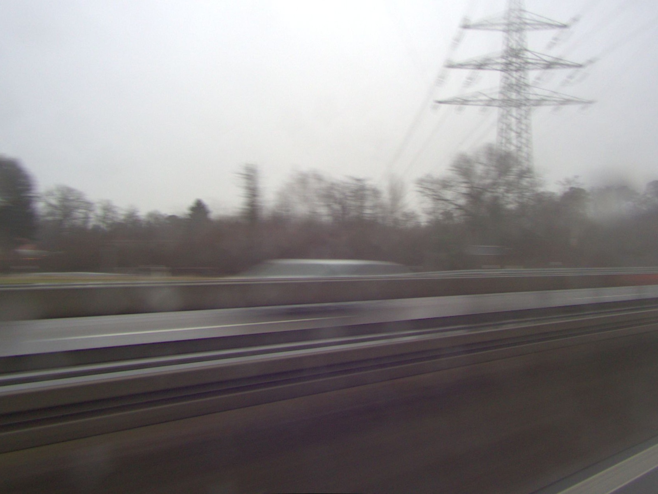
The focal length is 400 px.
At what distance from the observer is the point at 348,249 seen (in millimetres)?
50378

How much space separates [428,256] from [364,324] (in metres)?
44.6

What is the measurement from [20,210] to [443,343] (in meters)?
83.2

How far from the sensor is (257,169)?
5454cm

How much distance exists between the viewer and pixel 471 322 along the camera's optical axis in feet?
16.2

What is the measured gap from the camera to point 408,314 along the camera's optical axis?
181 inches

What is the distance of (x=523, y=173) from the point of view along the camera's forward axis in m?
53.1

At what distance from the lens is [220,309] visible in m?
2.86

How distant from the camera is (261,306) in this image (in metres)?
3.01

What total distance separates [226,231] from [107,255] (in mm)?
13211

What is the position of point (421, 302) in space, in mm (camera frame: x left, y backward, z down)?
(-938, -4129, 542)

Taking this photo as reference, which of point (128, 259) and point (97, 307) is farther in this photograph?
point (128, 259)

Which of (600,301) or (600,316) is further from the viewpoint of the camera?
(600,301)

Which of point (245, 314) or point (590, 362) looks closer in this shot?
point (245, 314)

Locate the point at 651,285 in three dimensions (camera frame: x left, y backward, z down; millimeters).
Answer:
(-5501, -7057, 640)

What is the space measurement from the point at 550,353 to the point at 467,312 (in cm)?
215

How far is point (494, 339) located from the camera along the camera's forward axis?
4254 millimetres

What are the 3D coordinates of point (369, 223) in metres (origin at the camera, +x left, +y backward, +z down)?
(-4.86, -48.68, -2.69)

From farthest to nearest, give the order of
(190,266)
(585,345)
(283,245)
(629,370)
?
(283,245) → (190,266) → (585,345) → (629,370)

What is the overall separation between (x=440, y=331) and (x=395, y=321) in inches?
25.3

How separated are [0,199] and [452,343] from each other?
83706 millimetres

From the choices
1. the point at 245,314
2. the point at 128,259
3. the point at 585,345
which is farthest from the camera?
the point at 128,259

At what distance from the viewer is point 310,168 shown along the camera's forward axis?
64.8m
